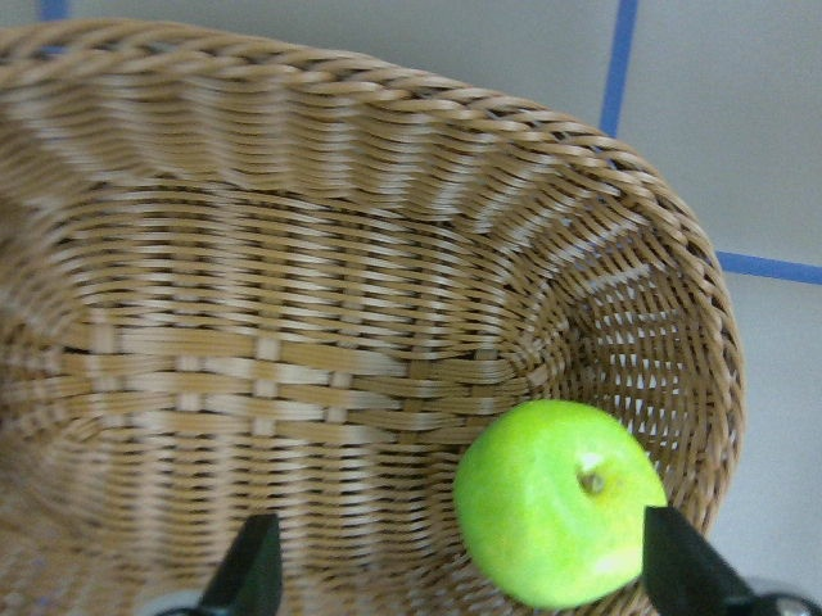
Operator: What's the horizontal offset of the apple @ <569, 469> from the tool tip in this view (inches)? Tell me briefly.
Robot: Close to 1.9 inches to the right.
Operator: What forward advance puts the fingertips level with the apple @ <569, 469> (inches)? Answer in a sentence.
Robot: The apple @ <569, 469> is 2.8 inches ahead.
